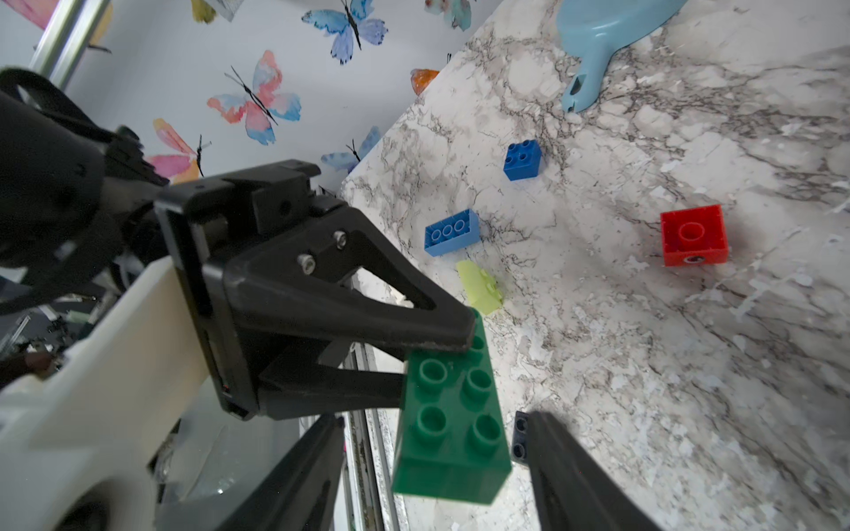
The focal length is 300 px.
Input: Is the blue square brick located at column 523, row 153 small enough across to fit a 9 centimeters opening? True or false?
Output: true
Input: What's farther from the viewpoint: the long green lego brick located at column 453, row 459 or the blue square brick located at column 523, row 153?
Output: the blue square brick
